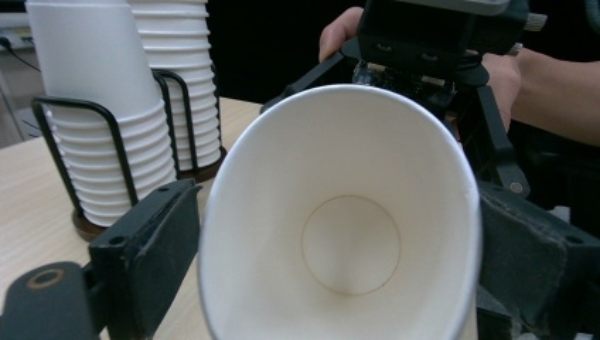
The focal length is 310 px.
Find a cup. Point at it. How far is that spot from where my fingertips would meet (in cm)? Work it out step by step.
Where the fingertips would meet: pixel (325, 190), depth ≈ 11.4 cm
Cup: pixel (347, 241), depth ≈ 12.4 cm
Forward = object depth − fingertip depth = 12.4 − 11.4 = 1.0 cm
Right of the fingertips ≈ 1.0 cm
Down from the fingertips ≈ 2.1 cm
Total distance = √(forward² + right² + down²) = √(1.0² + 1.0² + 2.1²) = 2.5 cm
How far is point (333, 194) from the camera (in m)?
0.125
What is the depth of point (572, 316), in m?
0.061
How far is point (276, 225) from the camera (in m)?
0.112
